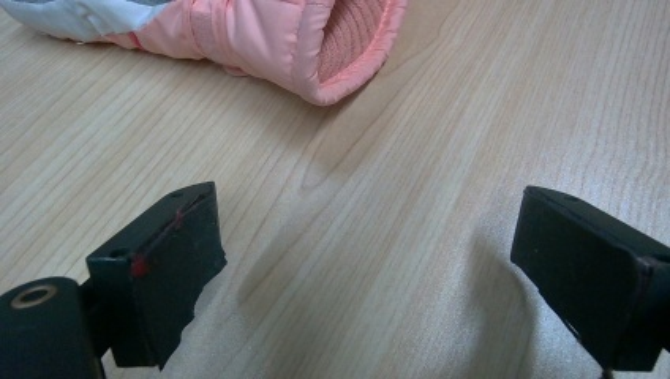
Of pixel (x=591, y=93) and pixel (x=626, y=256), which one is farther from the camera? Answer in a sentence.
That's pixel (x=591, y=93).
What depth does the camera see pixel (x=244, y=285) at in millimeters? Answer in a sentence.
Its depth is about 107 mm.
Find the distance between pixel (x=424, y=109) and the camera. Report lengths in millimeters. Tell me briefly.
Looks like 131 mm.
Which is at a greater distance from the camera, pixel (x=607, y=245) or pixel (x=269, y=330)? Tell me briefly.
Pixel (x=269, y=330), by depth.
